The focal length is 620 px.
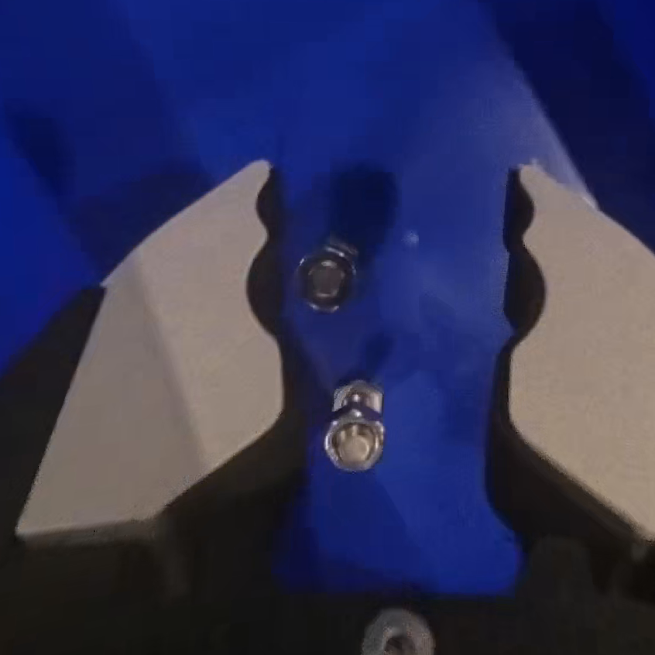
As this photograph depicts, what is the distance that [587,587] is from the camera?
0.060m

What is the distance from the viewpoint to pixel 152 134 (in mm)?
199

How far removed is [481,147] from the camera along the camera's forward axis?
0.630ft

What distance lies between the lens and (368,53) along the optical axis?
18.7cm

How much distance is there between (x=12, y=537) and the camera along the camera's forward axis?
0.069 meters

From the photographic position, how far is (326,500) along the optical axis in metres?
0.226

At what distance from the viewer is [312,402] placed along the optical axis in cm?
21.8

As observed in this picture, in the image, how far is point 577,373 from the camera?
78 mm

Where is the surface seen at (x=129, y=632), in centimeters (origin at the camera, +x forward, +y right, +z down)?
(5.8, -1.5, 2.3)

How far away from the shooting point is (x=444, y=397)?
214mm
